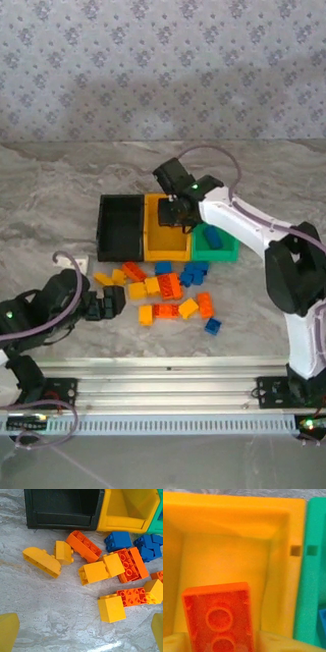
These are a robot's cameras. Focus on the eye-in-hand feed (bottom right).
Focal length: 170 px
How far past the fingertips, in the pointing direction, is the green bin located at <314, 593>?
20 mm
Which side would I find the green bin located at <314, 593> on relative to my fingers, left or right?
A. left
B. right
B.
